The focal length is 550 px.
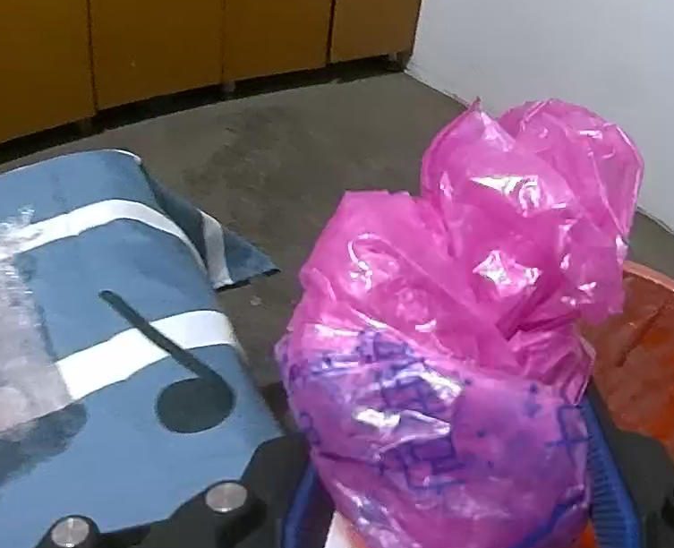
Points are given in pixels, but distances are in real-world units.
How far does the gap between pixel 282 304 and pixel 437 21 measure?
1269 mm

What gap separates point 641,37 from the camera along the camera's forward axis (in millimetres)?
1134

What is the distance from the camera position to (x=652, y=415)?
1.133ft

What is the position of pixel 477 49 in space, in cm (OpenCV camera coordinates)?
(43.4, -73.4, 164.7)

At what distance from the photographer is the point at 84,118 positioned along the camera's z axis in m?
1.459

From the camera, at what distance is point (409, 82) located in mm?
1916

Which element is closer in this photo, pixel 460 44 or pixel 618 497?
pixel 618 497

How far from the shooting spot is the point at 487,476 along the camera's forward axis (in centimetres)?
7.9

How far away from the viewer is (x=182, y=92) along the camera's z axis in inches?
65.98

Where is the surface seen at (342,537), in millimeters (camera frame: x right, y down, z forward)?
(-2, 103, 199)

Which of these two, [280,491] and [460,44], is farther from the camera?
[460,44]

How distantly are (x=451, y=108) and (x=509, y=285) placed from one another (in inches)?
70.24

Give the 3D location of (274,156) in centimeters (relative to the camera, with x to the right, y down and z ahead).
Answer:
(-17.4, -30.9, 144.3)

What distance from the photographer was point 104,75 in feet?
4.636

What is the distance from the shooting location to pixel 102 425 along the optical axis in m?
0.227

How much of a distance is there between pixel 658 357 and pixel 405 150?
1235mm

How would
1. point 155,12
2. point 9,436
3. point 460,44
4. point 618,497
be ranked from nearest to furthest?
point 618,497 < point 9,436 < point 155,12 < point 460,44

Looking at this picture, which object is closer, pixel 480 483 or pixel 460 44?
pixel 480 483

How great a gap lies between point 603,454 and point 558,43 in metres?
1.568

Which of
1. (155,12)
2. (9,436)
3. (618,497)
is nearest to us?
(618,497)

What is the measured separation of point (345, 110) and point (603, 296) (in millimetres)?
1669

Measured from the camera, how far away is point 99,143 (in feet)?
4.788

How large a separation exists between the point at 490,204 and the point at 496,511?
0.180 feet
